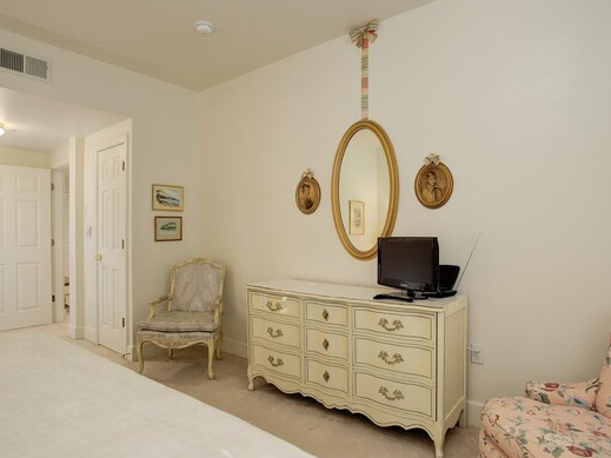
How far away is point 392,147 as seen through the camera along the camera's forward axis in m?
2.77

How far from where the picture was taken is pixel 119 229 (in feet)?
13.0

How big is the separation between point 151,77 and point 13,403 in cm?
351

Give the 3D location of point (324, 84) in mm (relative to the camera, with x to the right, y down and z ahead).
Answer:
(171, -1264, 3209)

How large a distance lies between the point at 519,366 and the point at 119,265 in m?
3.76

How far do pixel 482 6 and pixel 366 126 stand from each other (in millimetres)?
1080

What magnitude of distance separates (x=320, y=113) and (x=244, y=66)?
3.46 feet

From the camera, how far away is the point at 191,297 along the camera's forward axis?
3.89 meters

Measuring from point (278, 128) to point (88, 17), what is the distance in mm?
1658

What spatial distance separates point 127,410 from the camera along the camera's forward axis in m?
1.20

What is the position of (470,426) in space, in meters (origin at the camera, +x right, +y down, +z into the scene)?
(1.11, 1.32, 2.38)

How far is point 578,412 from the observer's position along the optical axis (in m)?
1.59

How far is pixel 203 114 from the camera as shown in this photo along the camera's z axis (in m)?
4.37

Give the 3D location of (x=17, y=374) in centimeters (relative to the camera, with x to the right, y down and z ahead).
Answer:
(-114, 58, 151)

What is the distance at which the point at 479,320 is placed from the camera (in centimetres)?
240

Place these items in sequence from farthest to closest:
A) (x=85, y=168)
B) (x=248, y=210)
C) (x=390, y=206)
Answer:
(x=85, y=168)
(x=248, y=210)
(x=390, y=206)

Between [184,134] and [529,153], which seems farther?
[184,134]

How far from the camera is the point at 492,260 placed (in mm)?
2346

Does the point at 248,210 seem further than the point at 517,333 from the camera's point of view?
Yes

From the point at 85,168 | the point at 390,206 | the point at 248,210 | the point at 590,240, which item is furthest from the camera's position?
the point at 85,168

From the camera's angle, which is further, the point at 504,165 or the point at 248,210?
the point at 248,210

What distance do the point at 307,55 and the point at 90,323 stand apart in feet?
12.6

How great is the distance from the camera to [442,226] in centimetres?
254
